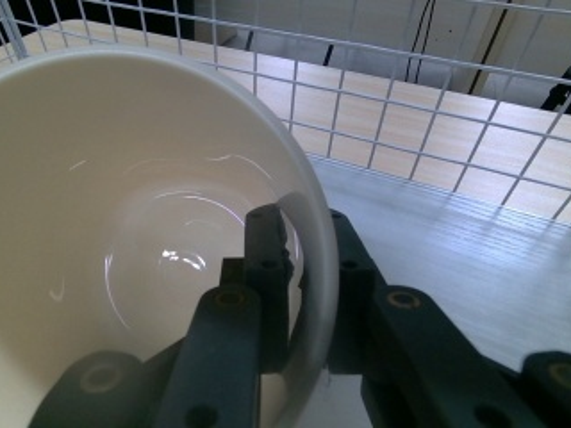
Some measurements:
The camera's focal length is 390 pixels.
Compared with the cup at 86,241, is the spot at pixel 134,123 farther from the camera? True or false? False.
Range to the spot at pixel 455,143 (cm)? 28.7 centimetres.
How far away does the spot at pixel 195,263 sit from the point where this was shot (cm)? 15.4 centimetres.
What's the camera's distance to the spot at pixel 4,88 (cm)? 9.1 centimetres.
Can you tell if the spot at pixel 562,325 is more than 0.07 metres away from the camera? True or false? True.
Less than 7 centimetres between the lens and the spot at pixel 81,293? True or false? False.
